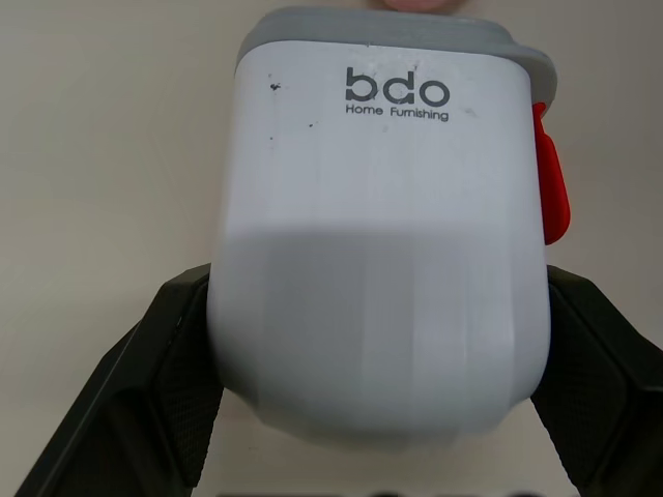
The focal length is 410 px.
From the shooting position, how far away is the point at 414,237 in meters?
0.067

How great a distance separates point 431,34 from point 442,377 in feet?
0.208

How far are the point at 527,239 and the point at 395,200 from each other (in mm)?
25

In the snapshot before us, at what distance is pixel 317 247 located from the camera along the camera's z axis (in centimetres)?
6.7

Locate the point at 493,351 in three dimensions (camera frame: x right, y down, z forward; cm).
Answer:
(2.5, 1.7, 6.4)

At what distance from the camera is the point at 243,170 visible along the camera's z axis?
0.240 ft

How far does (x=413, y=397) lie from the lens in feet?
0.202

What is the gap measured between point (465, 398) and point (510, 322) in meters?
0.014

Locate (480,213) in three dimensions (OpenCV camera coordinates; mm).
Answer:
(25, -6, 70)

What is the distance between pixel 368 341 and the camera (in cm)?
6.3

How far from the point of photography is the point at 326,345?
0.207ft

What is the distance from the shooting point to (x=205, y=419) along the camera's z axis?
0.246 feet

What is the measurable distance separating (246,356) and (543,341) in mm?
50

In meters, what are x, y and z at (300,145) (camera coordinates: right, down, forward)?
(-0.006, -0.018, 0.072)

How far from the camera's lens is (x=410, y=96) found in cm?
7.5

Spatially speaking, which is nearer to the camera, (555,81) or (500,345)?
(500,345)

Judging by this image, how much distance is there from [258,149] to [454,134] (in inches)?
1.41

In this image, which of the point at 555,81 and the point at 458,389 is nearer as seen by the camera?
the point at 458,389

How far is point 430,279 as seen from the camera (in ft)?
0.214
